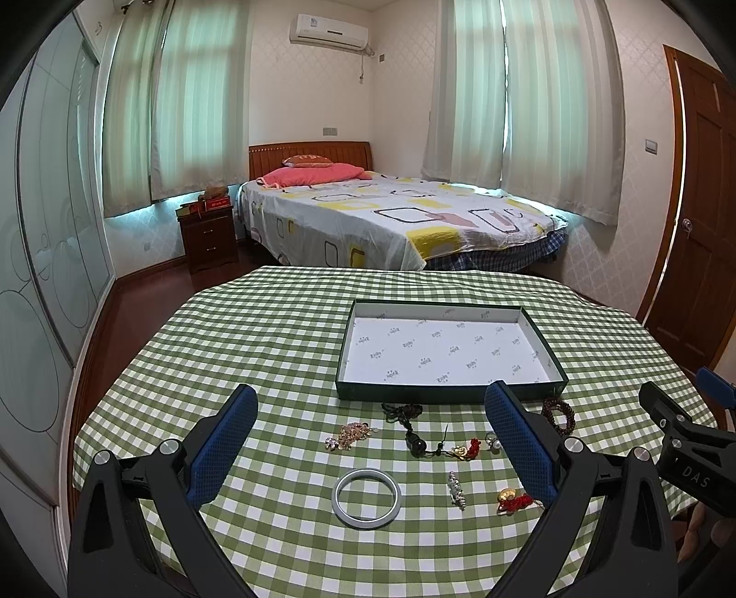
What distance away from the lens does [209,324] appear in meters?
0.50

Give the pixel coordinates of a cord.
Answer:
[416,444]

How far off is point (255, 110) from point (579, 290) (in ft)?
10.06

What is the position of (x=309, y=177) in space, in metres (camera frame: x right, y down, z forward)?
(-0.496, -1.049, 2.060)

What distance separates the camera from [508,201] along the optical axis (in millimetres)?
1623

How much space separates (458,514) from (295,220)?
1.35 meters

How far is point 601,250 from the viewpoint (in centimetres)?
136.2

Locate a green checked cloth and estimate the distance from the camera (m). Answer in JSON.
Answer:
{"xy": [284, 331], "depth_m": 0.484}

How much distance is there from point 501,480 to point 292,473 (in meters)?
0.23

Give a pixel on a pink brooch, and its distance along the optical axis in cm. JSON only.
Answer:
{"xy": [350, 435], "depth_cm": 30.4}

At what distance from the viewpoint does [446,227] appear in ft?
2.88

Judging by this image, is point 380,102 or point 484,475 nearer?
point 484,475

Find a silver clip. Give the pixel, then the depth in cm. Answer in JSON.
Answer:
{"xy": [456, 490], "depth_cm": 24.0}

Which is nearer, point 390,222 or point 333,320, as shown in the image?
point 333,320

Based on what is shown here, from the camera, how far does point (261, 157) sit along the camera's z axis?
216.1 cm

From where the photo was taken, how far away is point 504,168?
172.6cm

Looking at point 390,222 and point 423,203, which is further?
point 423,203

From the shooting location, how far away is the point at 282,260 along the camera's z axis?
5.213ft

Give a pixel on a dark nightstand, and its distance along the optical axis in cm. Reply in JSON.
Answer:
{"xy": [209, 239], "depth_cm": 191.7}

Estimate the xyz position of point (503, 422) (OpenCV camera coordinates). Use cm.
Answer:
(4.9, 4.2, 9.0)

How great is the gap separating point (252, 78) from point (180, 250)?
1.74 m

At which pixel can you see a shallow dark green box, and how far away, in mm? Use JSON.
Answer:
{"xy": [449, 394], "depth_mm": 338}

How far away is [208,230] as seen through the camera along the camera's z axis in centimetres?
188.2
